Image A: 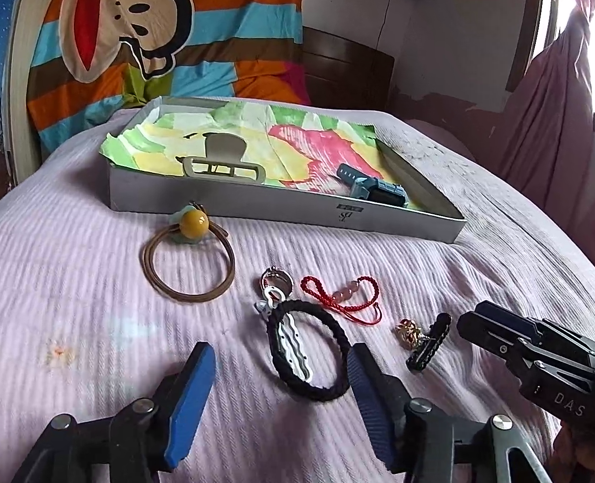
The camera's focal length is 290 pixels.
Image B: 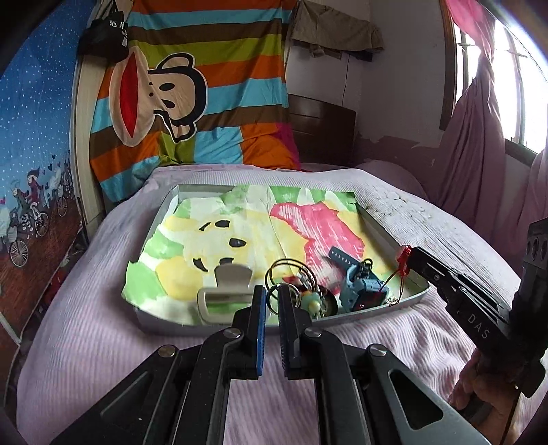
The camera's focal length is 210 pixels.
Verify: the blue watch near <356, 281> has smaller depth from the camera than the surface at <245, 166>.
Yes.
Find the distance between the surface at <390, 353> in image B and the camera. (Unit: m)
Its depth is about 0.061 metres.
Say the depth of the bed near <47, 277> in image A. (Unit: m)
Close to 0.103 metres.
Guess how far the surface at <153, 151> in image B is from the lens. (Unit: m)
It's about 0.933 metres away.
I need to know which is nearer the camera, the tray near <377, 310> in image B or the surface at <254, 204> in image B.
The tray near <377, 310> in image B, by the look of it.
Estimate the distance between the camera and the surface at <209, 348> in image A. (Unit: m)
Roughly 0.105 metres from the viewpoint.
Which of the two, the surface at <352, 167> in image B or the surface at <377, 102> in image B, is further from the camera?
It would be the surface at <352, 167> in image B.
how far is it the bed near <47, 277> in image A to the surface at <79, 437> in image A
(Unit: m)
My estimate is 0.090 metres.
